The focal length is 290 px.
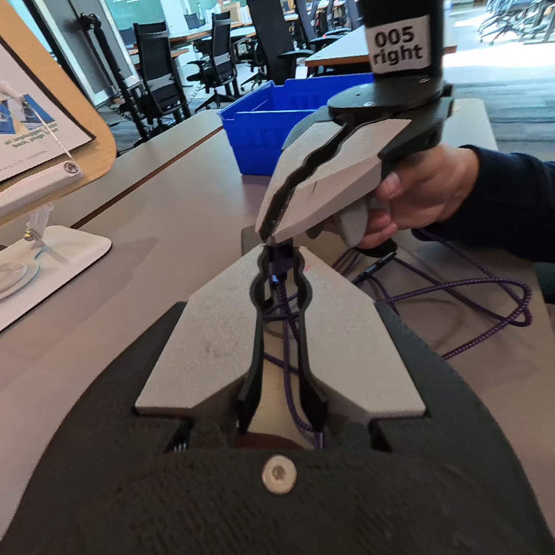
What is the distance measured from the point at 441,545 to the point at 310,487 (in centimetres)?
2.0

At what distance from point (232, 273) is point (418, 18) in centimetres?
18.4

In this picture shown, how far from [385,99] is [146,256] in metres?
0.314

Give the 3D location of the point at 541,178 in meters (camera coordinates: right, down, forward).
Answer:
(0.216, -0.081, 0.231)

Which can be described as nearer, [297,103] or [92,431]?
[92,431]

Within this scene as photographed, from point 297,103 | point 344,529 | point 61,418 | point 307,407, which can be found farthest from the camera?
point 297,103

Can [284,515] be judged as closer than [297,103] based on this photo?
Yes

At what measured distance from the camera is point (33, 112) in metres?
0.287

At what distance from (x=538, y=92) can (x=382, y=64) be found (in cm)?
402.9

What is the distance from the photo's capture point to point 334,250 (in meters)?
0.326

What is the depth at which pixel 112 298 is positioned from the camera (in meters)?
0.320

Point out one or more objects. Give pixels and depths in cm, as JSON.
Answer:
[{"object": "table", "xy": [169, 213], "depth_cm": 44.2}, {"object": "dark plug", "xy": [279, 263], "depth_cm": 14.5}]

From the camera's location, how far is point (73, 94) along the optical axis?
31.8cm

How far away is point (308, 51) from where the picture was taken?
5.922 ft

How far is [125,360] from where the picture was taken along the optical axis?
7.6cm

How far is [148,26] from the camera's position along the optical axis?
236.1cm

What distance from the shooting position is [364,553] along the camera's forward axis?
0.042m

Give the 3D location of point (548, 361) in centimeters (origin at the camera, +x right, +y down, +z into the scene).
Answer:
(19.5, 6.0, 20.4)
